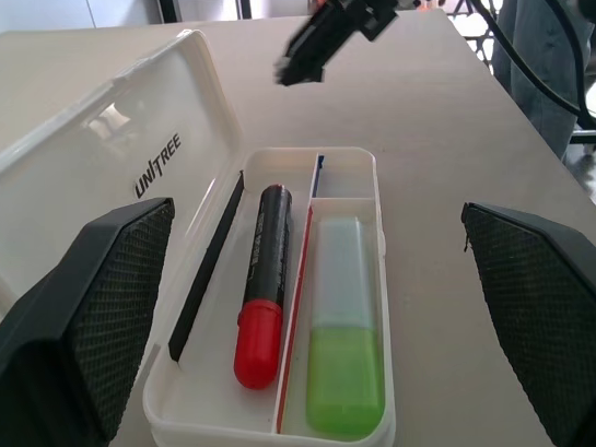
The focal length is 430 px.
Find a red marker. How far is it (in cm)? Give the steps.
Location: (265, 285)
Edge pixels: (246, 285), (284, 289)
Apparent size = √((284 − 246)² + (289 − 285)²) = 38 px
Physical size ≈ 1.6 cm
Distance from the camera = focal length × physical size / apparent size = 430 × 1.6 / 38 = 18.1 cm
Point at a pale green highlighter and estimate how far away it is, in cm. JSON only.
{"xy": [345, 361], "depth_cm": 15.5}
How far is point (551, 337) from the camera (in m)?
0.069
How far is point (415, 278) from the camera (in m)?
0.199
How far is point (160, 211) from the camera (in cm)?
9.5
